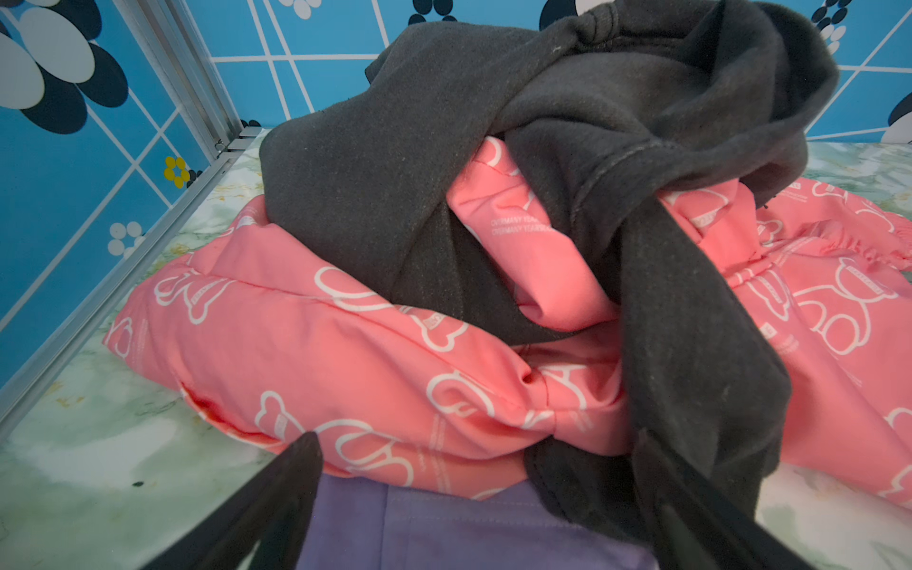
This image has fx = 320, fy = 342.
<question>Which is closest to the gripper fingers — the dark grey-black garment at (650, 96) or the coral-pink garment at (286, 353)?</question>
<answer>coral-pink garment</answer>
<question>Which direction and how far sideways to align the fingertips with the lavender cloth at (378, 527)? [cm]</question>
<answer>4.0 left</answer>
<question>Tool frame: the lavender cloth's up/down offset from the tool axis? [cm]</question>
<answer>6.5 down</answer>
<question>If the hand keeps moving straight where it points, how far until the fingertips are level with the lavender cloth? [cm] Leave out the unit.</question>
<answer>1.3</answer>
